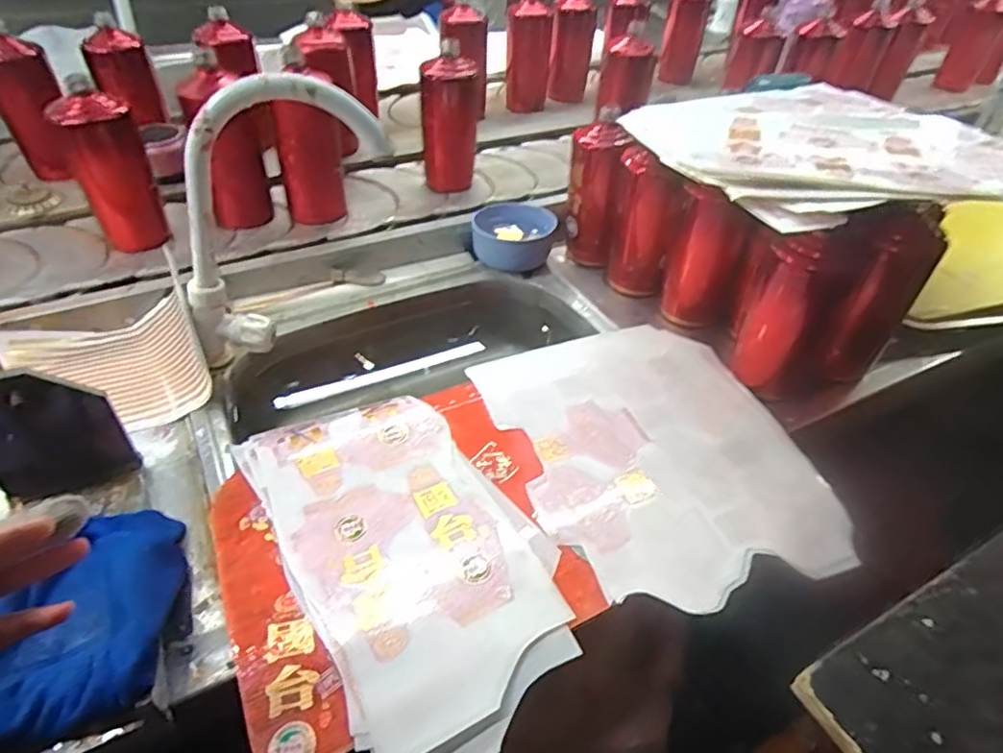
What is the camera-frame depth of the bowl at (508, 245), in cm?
88.1
